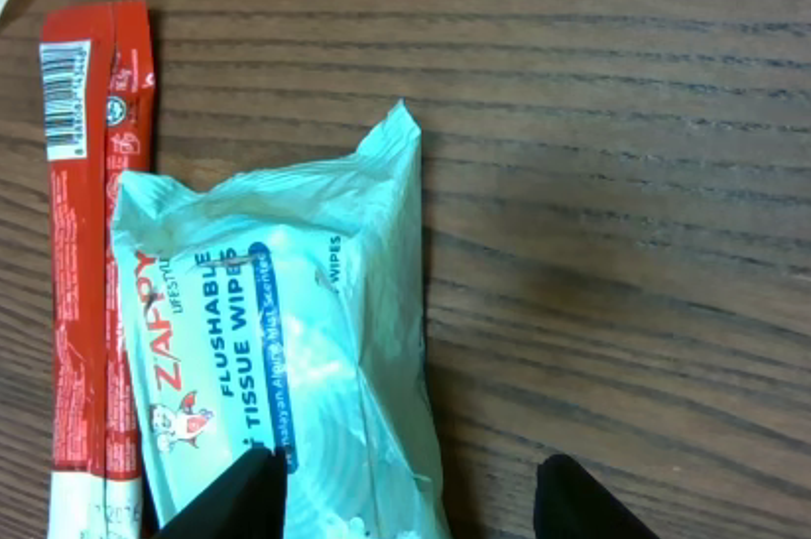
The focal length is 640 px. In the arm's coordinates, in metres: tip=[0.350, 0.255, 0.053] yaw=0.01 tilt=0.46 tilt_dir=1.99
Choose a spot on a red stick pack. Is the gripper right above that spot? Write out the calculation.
Red stick pack: pixel (89, 254)
Going straight down, the gripper lands at: (465, 394)
Error right in the picture ~ -0.098 m
Error up in the picture ~ 0.033 m
Picture right, in the arm's axes = (cos(yaw), sin(yaw)) = (cos(0.01), sin(0.01)) = (1.000, 0.010)
Picture up, in the arm's axes = (-sin(yaw), cos(yaw)) = (-0.010, 1.000)
Move = error right * picture right + error up * picture up = -0.098 * (1.000, 0.010) + 0.033 * (-0.010, 1.000) = (-0.098, 0.032) m
Target = tip + move = (0.350, 0.255) + (-0.098, 0.032) = (0.252, 0.287) m
Length of the move = sqrt((-0.098)**2 + 0.032**2) = 0.103 m
Lined up (within 0.02 m)? 0.103 >= 0.02, so no
